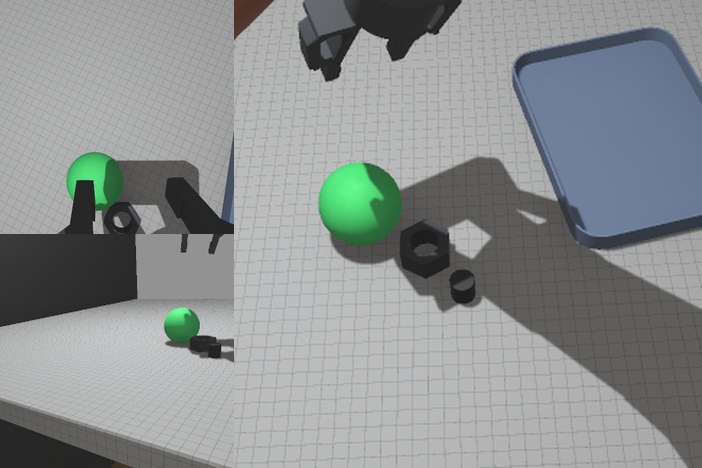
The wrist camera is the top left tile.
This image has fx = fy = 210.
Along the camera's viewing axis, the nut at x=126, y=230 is 25 cm out.
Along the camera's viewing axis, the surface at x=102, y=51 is 31 cm out.
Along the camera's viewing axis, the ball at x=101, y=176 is 21 cm out.
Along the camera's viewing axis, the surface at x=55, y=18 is 31 cm out.
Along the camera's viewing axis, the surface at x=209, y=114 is 30 cm out.
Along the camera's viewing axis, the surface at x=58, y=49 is 30 cm out.
